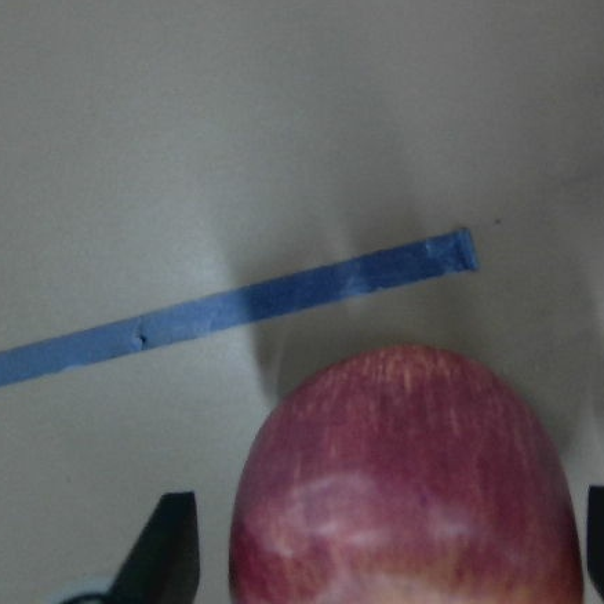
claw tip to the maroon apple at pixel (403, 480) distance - 5.1 cm.
